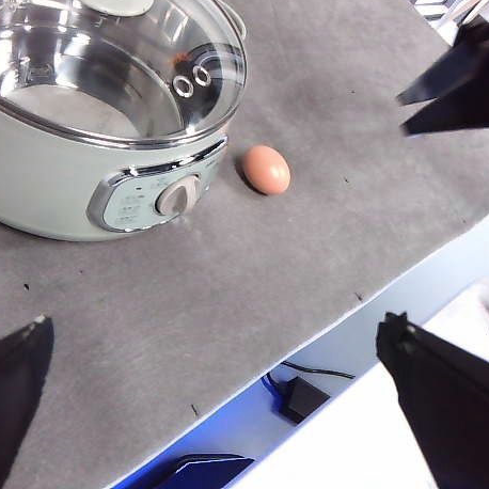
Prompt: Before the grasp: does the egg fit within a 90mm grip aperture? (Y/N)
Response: Y.

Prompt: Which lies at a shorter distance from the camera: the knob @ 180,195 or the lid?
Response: The knob.

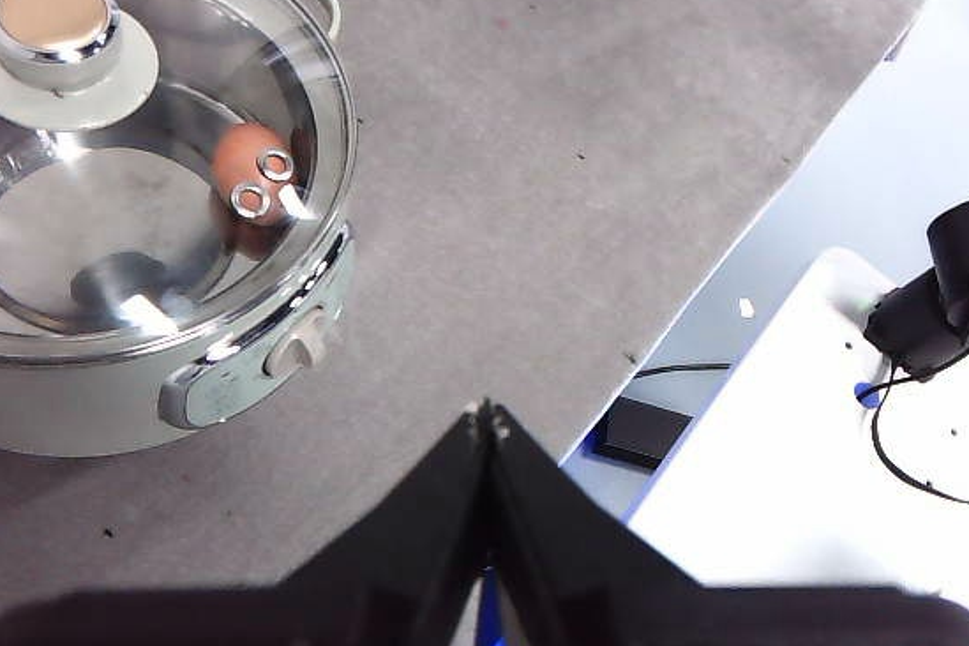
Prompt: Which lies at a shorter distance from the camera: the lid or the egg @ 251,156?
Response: The egg.

